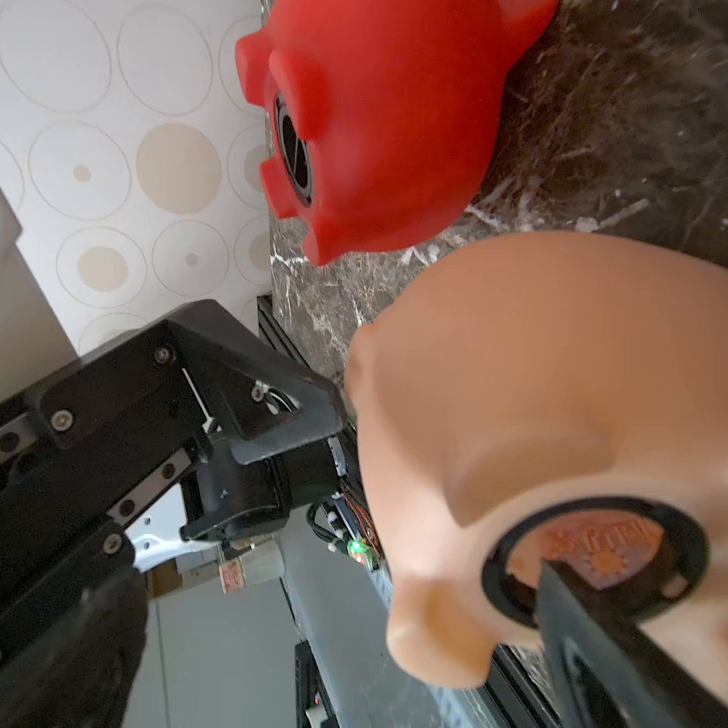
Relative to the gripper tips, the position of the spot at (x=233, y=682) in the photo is lower.
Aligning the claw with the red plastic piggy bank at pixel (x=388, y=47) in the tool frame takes 14 mm right and 105 mm up.
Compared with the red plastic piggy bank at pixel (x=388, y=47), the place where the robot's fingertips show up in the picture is lower.
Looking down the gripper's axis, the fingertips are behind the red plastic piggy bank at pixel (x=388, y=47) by 102 mm.
